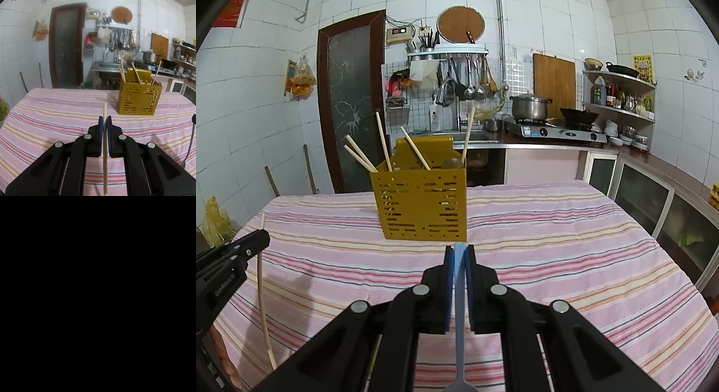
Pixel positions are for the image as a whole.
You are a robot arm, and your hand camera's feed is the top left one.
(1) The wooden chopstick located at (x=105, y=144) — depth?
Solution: 10.3 centimetres, roughly.
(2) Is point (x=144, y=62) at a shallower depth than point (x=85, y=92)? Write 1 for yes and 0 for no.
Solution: 0
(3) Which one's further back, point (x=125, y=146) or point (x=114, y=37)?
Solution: Point (x=114, y=37) is the more distant one.
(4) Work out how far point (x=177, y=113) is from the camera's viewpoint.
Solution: 31.9 centimetres, roughly.
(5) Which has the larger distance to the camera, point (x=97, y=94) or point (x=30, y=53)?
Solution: Point (x=30, y=53).
